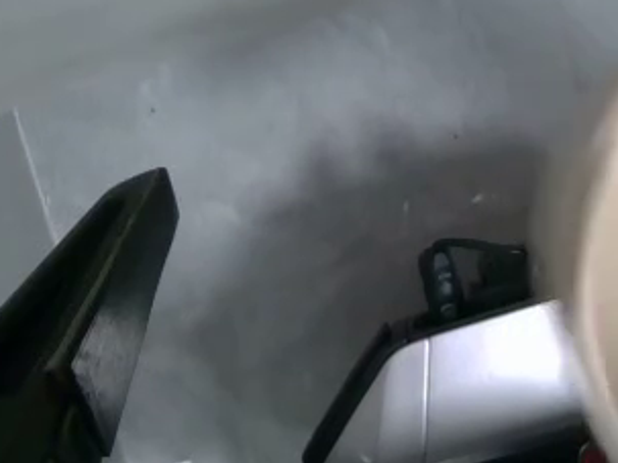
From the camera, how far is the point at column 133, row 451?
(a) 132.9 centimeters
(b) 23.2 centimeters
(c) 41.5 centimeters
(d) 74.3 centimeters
(d) 74.3 centimeters
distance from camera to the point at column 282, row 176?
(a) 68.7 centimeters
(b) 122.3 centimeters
(a) 68.7 centimeters
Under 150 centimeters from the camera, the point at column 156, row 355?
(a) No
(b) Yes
(b) Yes
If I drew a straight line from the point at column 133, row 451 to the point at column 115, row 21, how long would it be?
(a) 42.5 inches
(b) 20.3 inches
(b) 20.3 inches
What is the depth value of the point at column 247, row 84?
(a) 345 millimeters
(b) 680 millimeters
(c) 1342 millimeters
(b) 680 millimeters
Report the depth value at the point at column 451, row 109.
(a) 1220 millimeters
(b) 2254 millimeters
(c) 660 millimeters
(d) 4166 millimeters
(c) 660 millimeters
